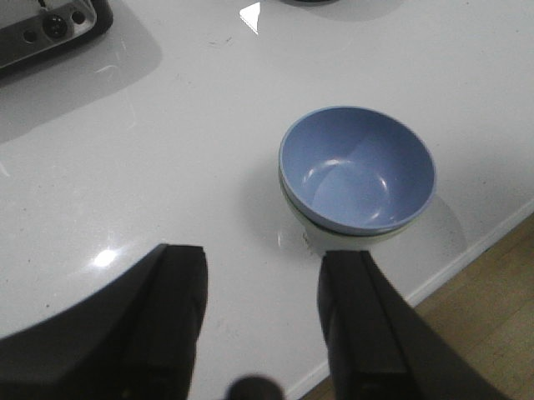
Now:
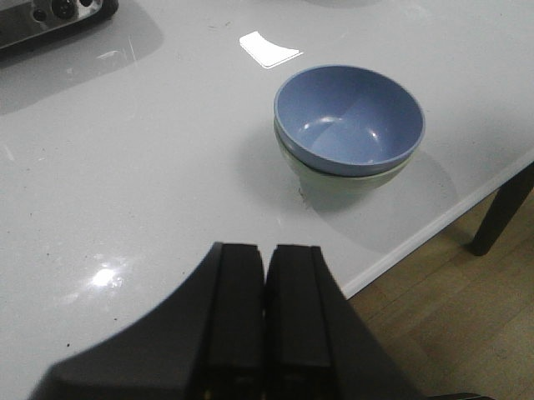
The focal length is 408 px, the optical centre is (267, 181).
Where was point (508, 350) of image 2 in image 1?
[503, 347]
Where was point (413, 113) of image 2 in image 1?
[423, 163]
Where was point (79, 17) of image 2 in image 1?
[72, 35]
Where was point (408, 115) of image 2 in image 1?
[417, 163]
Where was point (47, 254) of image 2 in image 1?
[48, 306]
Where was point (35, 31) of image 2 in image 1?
[28, 51]
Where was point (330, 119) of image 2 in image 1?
[336, 158]
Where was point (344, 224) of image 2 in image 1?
hidden
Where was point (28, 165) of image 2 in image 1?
[25, 204]
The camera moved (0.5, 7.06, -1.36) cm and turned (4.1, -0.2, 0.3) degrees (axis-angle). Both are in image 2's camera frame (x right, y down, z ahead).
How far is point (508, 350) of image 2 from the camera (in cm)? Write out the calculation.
In image 1: (503, 347)
Lens distortion: small
Without the rotation = (503, 347) rotated by (-4.1, 0.2, -0.3) degrees = (514, 381)
Disparity in y = 381 − 350 = 31 px
Pixels from centre = 381 − 181 = 200 px
Depth = (focal length × move down − pixels from centre × move ahead) / disparity = (408 × 7.06 − 200 × (-1.36)) / 31 = (2880.48 − (-272)) / 31 = 3152.48 / 31 = 101.7 cm
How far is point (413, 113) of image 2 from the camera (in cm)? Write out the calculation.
In image 1: (423, 163)
Lens distortion: small
Without the rotation = (423, 163) rotated by (-4.1, 0.2, -0.3) degrees = (425, 191)
Disparity in y = 191 − 113 = 78 px
Pixels from centre = 191 − 181 = 10 px
Depth = (focal length × move down − pixels from centre × move ahead) / disparity = (408 × 7.06 − 10 × (-1.36)) / 78 = (2880.48 − (-13.6)) / 78 = 2894.08 / 78 = 37.1 cm
